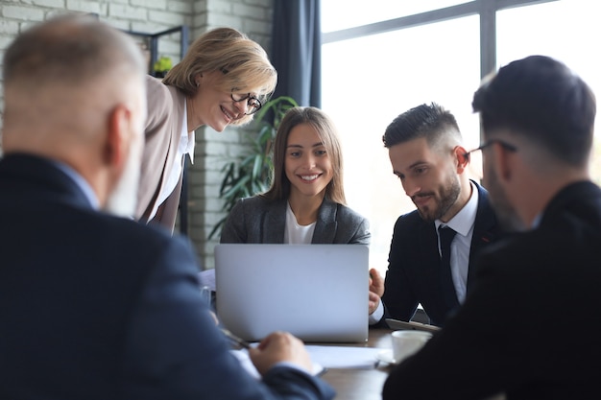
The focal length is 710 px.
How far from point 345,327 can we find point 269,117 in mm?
3134

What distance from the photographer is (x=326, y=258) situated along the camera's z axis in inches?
75.2

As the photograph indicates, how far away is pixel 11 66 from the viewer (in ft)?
3.41

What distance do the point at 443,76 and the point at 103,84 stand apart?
11.1 ft

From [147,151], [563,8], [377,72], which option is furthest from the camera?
[377,72]

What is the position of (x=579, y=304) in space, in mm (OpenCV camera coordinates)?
(387, 145, 983)

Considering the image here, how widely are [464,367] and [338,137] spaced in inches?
77.1

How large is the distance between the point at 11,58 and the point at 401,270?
1.68 metres

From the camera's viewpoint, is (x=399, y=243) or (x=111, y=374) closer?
(x=111, y=374)

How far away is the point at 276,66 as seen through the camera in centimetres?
485

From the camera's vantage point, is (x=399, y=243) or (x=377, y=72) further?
(x=377, y=72)

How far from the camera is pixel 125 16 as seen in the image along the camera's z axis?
465cm

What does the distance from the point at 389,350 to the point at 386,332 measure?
343 mm

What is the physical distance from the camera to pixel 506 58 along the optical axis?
12.7 ft

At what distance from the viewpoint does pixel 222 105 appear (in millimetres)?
2705

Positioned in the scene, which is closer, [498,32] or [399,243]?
[399,243]

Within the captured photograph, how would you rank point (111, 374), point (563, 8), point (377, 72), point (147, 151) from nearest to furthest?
1. point (111, 374)
2. point (147, 151)
3. point (563, 8)
4. point (377, 72)

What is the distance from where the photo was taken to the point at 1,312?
932 millimetres

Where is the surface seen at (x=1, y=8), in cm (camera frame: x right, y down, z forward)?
(-179, -115, 423)

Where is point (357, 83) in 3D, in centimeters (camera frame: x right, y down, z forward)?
(38, -77, 471)

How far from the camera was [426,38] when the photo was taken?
4270 mm

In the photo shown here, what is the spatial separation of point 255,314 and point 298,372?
0.74 meters

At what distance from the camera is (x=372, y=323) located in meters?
2.21
